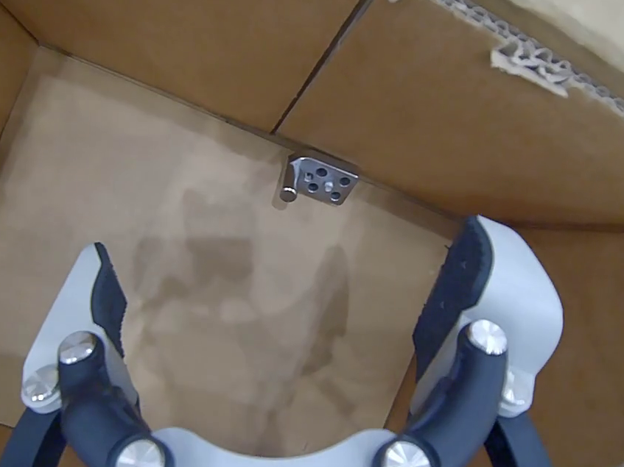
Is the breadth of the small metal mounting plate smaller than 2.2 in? Yep.
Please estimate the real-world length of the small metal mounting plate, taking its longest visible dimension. The longest measurement of the small metal mounting plate is around 1.8 in.
